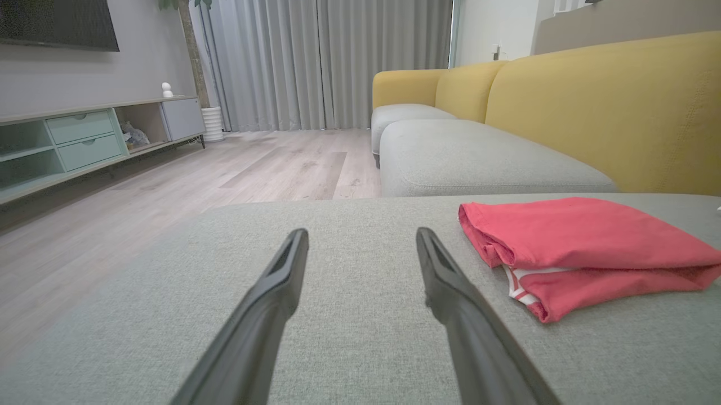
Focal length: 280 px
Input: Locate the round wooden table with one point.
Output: Not visible
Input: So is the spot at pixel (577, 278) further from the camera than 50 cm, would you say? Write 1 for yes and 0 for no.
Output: 0
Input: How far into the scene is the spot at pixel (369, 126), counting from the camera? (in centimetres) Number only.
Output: 362
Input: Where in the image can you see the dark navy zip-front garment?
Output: Not found
